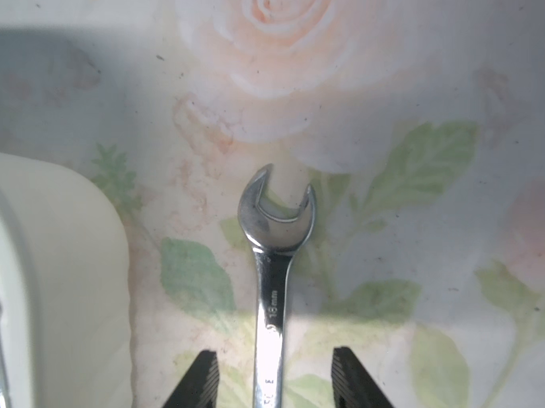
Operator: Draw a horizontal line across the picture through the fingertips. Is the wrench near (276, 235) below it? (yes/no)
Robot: No
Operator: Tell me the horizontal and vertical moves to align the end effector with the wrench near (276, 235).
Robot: 0.4 cm right; 1.9 cm up
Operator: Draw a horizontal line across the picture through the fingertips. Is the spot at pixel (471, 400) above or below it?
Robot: Below
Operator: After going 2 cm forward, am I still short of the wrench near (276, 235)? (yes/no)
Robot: Yes
